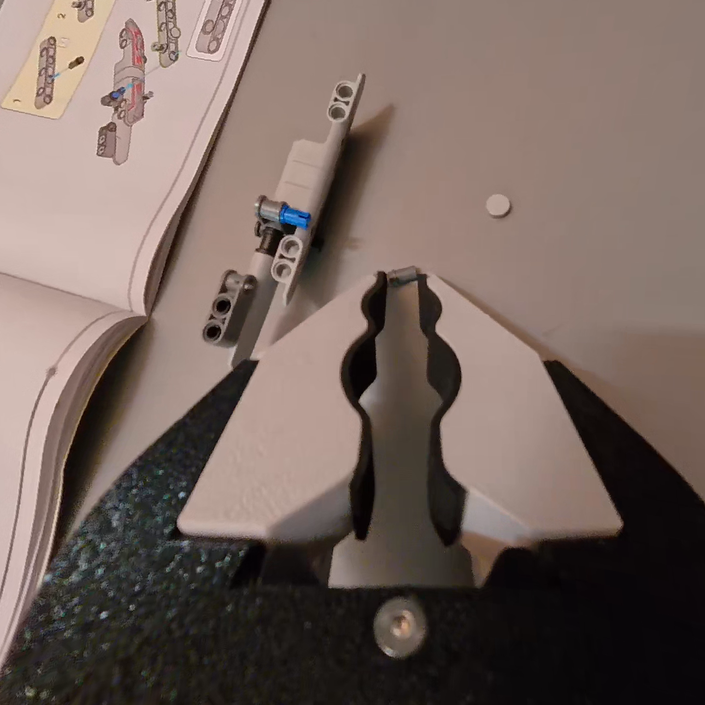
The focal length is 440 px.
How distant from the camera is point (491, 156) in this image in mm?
149

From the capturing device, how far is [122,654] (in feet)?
0.182

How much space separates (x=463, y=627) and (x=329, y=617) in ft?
0.050

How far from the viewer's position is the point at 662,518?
0.204ft

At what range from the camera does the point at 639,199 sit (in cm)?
13.5

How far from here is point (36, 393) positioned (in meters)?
0.156

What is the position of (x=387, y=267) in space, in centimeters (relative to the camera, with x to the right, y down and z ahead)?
(1.4, -3.1, 15.5)

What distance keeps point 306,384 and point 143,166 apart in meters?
0.141

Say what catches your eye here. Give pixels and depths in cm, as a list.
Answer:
- grey desk (617, 55): 14.2 cm
- dark grey connector (227, 309): 13.5 cm
- small grey pin (403, 273): 15.1 cm
- blue pin (295, 218): 13.5 cm
- round grey stud (497, 205): 14.5 cm

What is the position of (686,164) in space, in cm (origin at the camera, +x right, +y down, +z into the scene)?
(11.4, -6.4, 13.2)

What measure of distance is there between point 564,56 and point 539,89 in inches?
0.64

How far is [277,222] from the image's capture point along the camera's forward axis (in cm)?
13.6

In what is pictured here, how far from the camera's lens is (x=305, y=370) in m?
0.096

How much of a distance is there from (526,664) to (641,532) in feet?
0.092

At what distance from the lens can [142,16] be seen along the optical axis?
19.4cm
